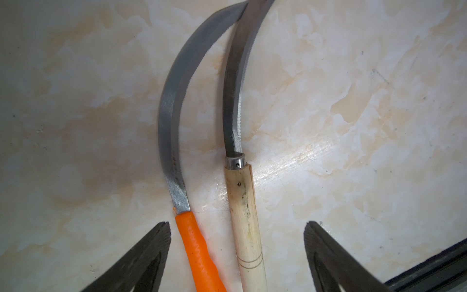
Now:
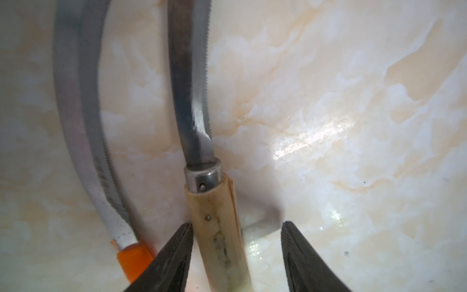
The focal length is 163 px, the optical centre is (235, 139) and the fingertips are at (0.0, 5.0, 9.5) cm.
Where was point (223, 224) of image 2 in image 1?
[247, 188]
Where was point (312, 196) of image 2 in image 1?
[296, 179]
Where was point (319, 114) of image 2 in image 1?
[297, 129]
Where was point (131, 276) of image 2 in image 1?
[182, 233]
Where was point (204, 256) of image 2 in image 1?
[234, 210]
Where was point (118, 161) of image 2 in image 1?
[183, 155]
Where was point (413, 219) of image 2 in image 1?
[360, 197]
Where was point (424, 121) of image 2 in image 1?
[355, 134]
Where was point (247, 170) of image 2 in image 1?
[258, 162]
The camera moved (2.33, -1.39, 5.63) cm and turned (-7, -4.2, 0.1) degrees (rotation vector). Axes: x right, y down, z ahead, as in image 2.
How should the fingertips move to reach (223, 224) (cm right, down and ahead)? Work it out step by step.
Same point in image 1: (247, 188)
Lens distortion: small
Corrected for the turn = (247, 188) rotated by (7, 4.2, -0.1) degrees = (259, 167)
Shift in y = 167 − 224 = -57 px
Pixels from centre = 167 − 139 = 28 px
Depth = (focal length × move down − pixels from centre × move ahead) ÷ shift = (163 × (-1.39) − 28 × 5.63) ÷ (-57) = (-226.57 − 157.64) ÷ (-57) = -384.21 ÷ (-57) = 6.7 cm
Right of the camera ≈ -0.5 cm
Down from the camera ≈ 3.3 cm
From the fingertips = (right, down, depth) − fingertips = (-0.5, 3.3, 6.7) − (0.0, 5.0, 9.5) = (-0.5, -1.7, -2.8) cm
Between the fingers? no
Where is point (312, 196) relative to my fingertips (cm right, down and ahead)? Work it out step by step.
Same point in image 1: (296, 179)
Lens distortion: small
Corrected for the turn = (296, 179) rotated by (7, 4.2, -0.1) degrees = (309, 159)
Shift in y = 159 − 196 = -37 px
Pixels from centre = 159 − 139 = 20 px
Depth = (focal length × move down − pixels from centre × move ahead) ÷ shift = (163 × (-1.39) − 20 × 5.63) ÷ (-37) = (-226.57 − 112.6) ÷ (-37) = -339.17 ÷ (-37) = 9.2 cm
Right of the camera ≈ 4.3 cm
Down from the camera ≈ 3.0 cm
From the fingertips = (right, down, depth) − fingertips = (4.3, 3.0, 9.2) − (0.0, 5.0, 9.5) = (4.3, -2.0, -0.3) cm
Between the fingers? no
